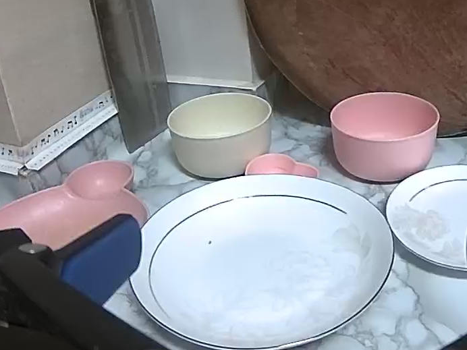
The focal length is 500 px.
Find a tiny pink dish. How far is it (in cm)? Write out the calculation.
Position in the image: (308, 170)
Edges: (248, 163), (313, 166)
Size in the image = √((313 - 248)² + (166 - 163)²) = 65 px
Physical size ≈ 6.7 cm
Distance = focal length · physical size / size in the image = 500 · 6.7 / 65 = 51.5 cm
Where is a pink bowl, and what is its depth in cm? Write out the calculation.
Position in the image: (368, 149)
Edges: (333, 136), (436, 136)
Size in the image = 436 - 333 = 103 px
Physical size ≈ 10.2 cm
Distance = focal length · physical size / size in the image = 500 · 10.2 / 103 = 49.5 cm
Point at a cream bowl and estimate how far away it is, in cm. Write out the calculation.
Position in the image: (233, 137)
Edges: (172, 144), (270, 126)
Size in the image = √((270 - 172)² + (144 - 126)²) = 100 px
Physical size ≈ 10.4 cm
Distance = focal length · physical size / size in the image = 500 · 10.4 / 100 = 52.0 cm
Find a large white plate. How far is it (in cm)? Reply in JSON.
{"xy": [252, 261], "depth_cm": 39.4}
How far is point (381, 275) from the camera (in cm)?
33.8
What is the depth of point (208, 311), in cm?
33.9
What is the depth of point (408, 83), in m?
0.559
